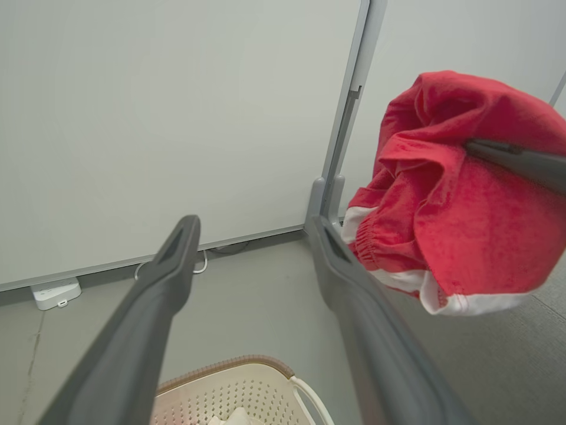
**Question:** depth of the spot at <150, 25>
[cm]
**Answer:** 46.8 centimetres

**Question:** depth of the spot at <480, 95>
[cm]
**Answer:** 16.1 centimetres

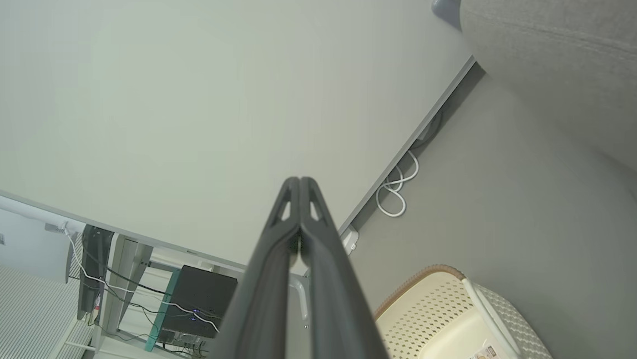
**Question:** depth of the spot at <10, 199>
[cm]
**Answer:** 71.2 centimetres

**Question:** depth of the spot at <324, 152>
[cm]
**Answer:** 75.3 centimetres

